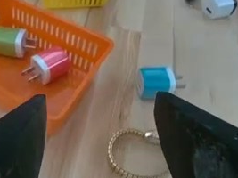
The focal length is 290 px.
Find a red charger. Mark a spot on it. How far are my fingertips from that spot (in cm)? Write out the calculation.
Where the fingertips would meet: pixel (104, 104), depth ≈ 11.0 cm
Red charger: pixel (47, 65), depth ≈ 30.9 cm
Forward = object depth − fingertip depth = 30.9 − 11.0 = 19.9 cm
Right of the fingertips ≈ -4.2 cm
Down from the fingertips ≈ -0.7 cm
Distance = √(forward² + right² + down²) = √(19.9² + (-4.2)² + (-0.7)²) = 20.4 cm
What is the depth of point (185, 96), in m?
0.330
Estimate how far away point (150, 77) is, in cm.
30.9
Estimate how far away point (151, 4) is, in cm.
44.6
